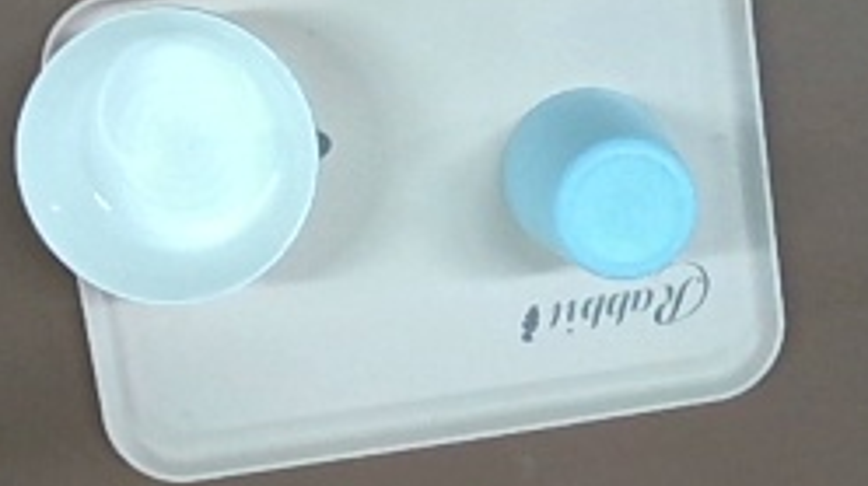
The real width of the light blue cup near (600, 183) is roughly 6 cm.
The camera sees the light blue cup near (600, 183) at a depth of 51 cm.
